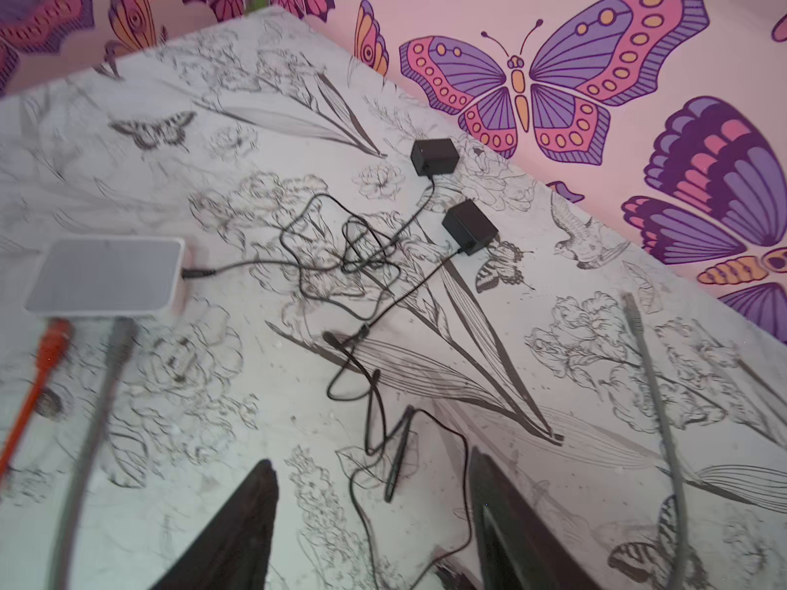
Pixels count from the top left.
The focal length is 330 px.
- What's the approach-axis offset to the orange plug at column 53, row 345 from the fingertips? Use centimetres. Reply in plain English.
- Estimated 14.3 cm.
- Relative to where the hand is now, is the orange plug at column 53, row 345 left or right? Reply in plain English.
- Left!
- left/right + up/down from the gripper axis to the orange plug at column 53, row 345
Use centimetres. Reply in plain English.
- Move 23.5 cm left and 6.0 cm down.
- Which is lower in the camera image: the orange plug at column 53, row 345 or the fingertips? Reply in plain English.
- The fingertips are lower in the camera image.
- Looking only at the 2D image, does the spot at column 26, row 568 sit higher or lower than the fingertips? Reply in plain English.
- The spot at column 26, row 568 is lower in the 2D image.
